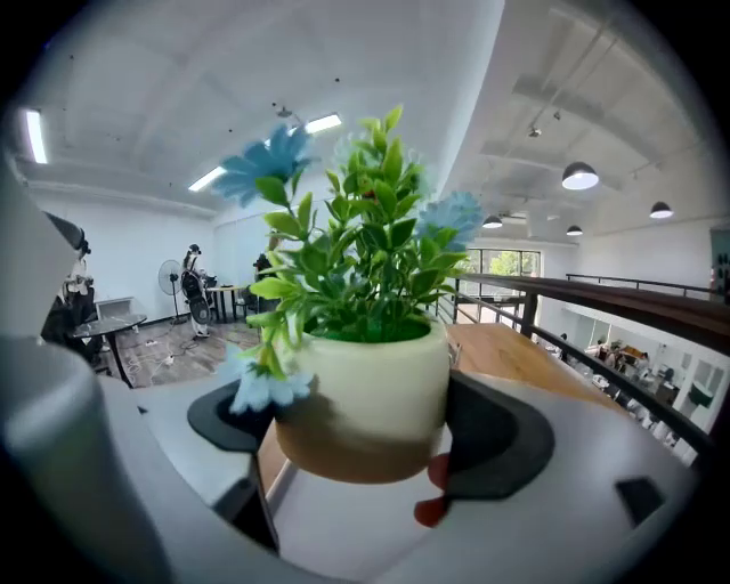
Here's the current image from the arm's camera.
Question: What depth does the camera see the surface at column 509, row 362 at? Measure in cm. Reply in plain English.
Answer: Along the camera's viewing axis, the surface at column 509, row 362 is 39 cm out.

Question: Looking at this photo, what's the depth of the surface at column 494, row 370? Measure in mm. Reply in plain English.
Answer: Relative to the camera, the surface at column 494, row 370 sits at a depth of 371 mm.

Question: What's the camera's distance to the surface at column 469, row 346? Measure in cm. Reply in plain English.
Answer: Along the camera's viewing axis, the surface at column 469, row 346 is 53 cm out.

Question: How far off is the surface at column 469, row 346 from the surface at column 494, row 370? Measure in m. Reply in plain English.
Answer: From the surface at column 494, row 370 to the surface at column 469, row 346 it is 0.16 m.

